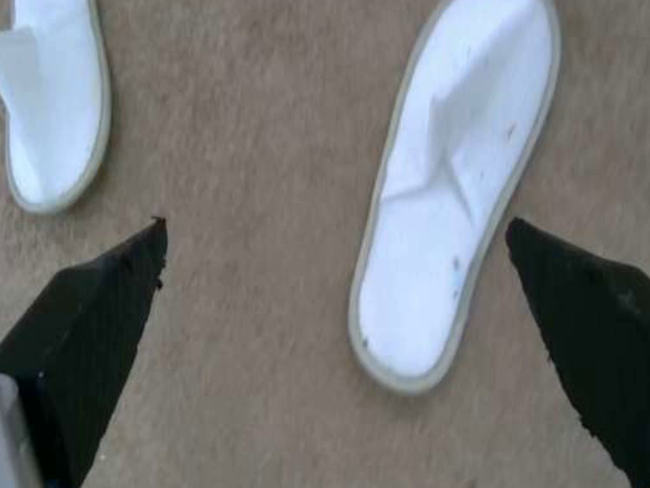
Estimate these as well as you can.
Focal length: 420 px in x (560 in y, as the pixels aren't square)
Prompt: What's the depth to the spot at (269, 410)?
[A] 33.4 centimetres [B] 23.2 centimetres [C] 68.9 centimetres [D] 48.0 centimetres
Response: A

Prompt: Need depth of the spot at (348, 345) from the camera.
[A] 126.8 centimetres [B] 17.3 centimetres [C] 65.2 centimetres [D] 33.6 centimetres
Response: D

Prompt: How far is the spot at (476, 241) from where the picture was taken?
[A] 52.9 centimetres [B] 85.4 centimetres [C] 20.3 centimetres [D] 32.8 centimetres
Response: D

